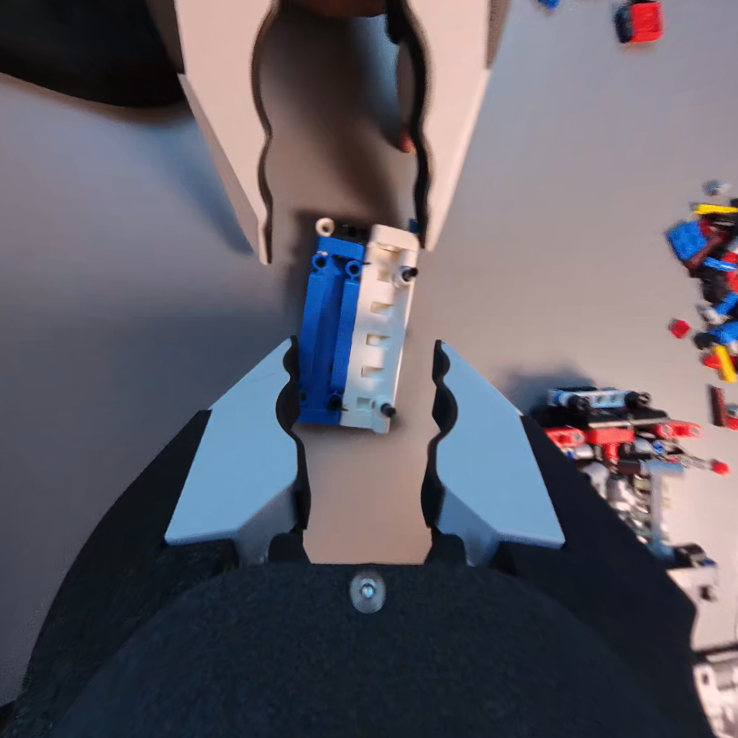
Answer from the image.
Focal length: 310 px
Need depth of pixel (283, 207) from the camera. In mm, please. Seen from the camera, pixel (283, 207) lies at a depth of 155 millimetres.
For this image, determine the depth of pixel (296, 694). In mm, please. The distance between the lens and pixel (296, 694) is 40 millimetres.
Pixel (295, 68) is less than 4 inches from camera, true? Nope.
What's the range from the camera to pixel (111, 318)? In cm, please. In camera coordinates, pixel (111, 318) has a depth of 14.7 centimetres.
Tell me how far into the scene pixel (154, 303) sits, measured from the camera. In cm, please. Relative to the camera, pixel (154, 303) sits at a depth of 14.9 centimetres.
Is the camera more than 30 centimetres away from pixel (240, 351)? Nope.
